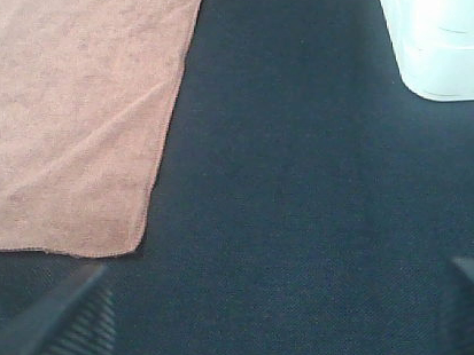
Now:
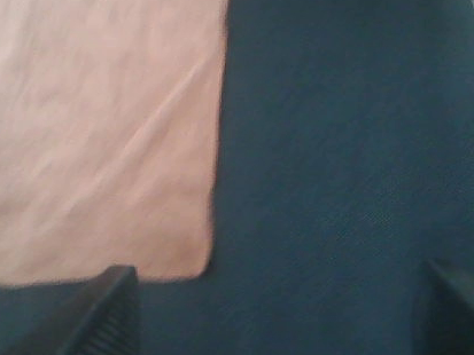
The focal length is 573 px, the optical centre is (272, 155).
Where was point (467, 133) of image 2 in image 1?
[382, 160]
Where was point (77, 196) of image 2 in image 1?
[23, 182]
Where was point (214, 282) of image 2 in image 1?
[144, 263]
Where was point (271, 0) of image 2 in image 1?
[225, 48]
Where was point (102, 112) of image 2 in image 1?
[60, 116]
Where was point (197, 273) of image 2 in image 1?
[129, 254]
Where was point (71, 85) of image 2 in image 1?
[34, 92]
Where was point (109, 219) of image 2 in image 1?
[51, 203]
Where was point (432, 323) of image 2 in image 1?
on the gripper
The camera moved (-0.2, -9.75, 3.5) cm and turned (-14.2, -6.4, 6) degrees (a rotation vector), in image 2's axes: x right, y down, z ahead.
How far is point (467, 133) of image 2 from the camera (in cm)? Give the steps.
Match in image 1: (382, 160)
Lens distortion: small
Without the rotation = (382, 160) rotated by (14.2, 6.4, -6) degrees = (447, -3)
Shift in y = -3 − 133 = -136 px
Pixels from centre = -3 − 155 = -158 px
Depth = (focal length × move down − pixels from centre × move ahead) / shift = (573 × (-9.75) − (-158) × 3.5) / (-136) = (-5586.75 − (-553)) / (-136) = -5033.75 / (-136) = 37.0 cm
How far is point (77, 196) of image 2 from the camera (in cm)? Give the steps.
Match in image 1: (23, 182)
Lens distortion: small
Without the rotation = (23, 182) rotated by (14.2, 6.4, -6) degrees = (90, 63)
Shift in y = 63 − 196 = -133 px
Pixels from centre = 63 − 155 = -92 px
Depth = (focal length × move down − pixels from centre × move ahead) / shift = (573 × (-9.75) − (-92) × 3.5) / (-133) = (-5586.75 − (-322)) / (-133) = -5264.75 / (-133) = 39.6 cm
